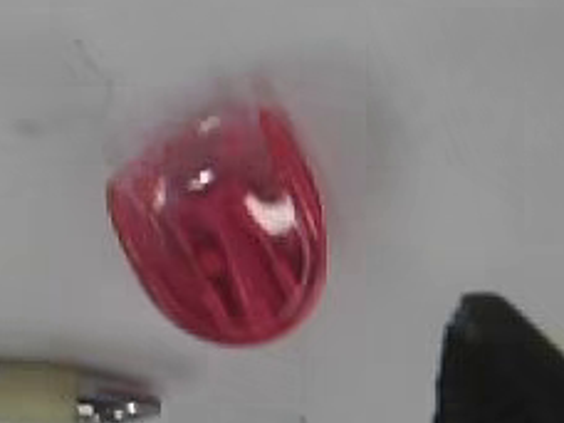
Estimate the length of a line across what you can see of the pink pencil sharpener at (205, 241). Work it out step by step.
True size ≈ 3.7 cm
Opposite edges: (136, 275), (317, 188)
Size in the image = √((317 − 136)² + (275 − 188)²) = 201 px
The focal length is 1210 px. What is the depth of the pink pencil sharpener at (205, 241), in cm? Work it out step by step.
Distance from the camera = focal length × true size ÷ size in the image = 1210 × 3.7 ÷ 201 = 22.3 cm
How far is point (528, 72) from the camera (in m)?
0.230
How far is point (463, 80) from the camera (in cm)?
23.1
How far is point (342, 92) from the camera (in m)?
0.233
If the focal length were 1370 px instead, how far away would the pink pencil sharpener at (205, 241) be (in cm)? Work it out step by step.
Distance from the camera = focal length × true size ÷ size in the image = 1370 × 3.7 ÷ 201 = 25.2 cm
